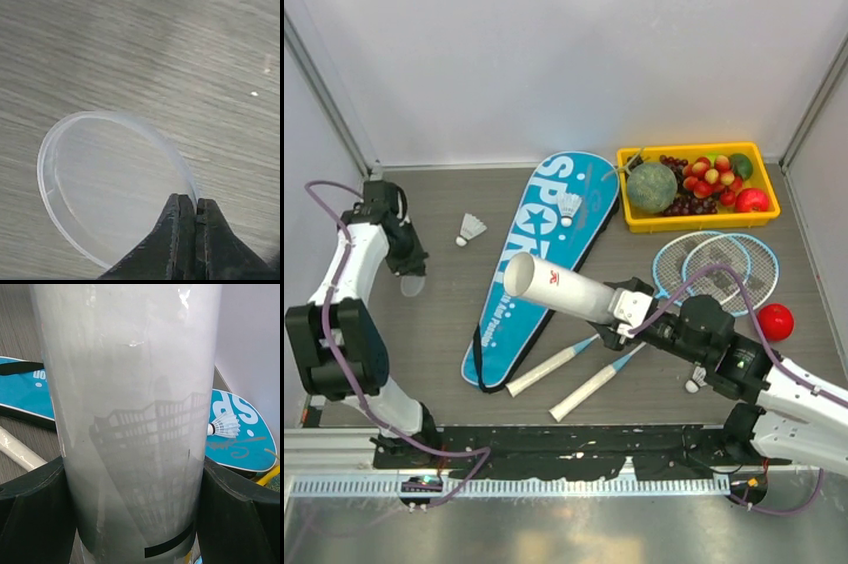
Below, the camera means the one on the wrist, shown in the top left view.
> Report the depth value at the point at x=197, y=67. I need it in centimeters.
23.2 centimeters.
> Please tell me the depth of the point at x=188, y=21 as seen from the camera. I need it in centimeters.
22.1 centimeters.
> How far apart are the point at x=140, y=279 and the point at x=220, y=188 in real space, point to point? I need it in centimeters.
19.1 centimeters.
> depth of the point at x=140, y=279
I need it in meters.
0.080 meters.
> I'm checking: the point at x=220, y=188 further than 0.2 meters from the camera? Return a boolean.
True
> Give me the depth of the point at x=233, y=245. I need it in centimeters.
9.7 centimeters.
